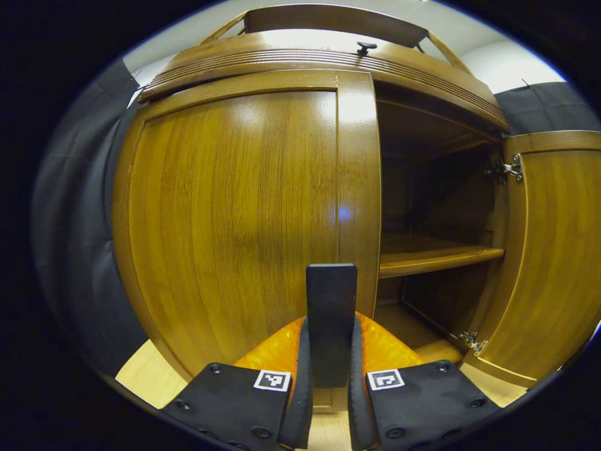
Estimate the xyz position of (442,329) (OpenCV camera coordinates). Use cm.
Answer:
(32.0, 27.9, 32.0)

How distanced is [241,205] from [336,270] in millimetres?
107

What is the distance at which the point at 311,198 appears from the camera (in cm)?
17.4

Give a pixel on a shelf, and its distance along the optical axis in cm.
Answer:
(434, 257), 21.2 cm

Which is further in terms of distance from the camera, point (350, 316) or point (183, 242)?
point (183, 242)

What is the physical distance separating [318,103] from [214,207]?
0.500 feet

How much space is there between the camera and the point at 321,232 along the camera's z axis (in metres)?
0.175

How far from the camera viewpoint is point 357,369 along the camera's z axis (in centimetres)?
6.7

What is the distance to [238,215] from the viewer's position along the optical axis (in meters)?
0.176

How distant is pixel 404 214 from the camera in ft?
1.701

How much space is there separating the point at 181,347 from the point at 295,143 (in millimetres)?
316

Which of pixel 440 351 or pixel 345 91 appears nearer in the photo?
pixel 345 91

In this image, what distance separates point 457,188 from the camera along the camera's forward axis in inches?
12.73

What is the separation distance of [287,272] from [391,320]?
43.2cm

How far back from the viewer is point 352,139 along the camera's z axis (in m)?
0.165

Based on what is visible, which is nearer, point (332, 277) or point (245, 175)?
point (332, 277)

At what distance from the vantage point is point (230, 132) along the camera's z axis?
170mm

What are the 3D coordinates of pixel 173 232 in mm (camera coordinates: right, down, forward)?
(-132, 8, 178)
